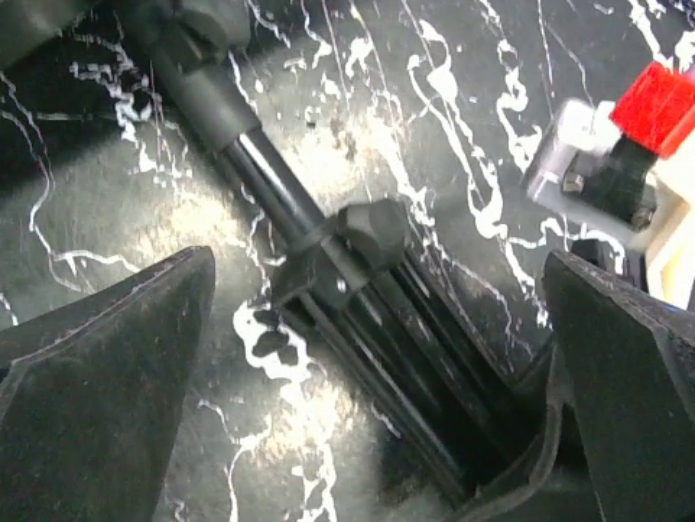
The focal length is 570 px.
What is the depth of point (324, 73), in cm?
28.5
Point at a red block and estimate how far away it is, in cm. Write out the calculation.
Position in the image: (663, 106)
Edges: (633, 141), (685, 80)
Apparent span = sqrt((685 - 633)^2 + (141 - 80)^2) = 80 px
Physical span: about 1.8 cm
Distance = focal length * physical span / apparent span = 570 * 1.8 / 80 = 12.8 cm
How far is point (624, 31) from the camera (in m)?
0.346
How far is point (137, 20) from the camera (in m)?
0.229
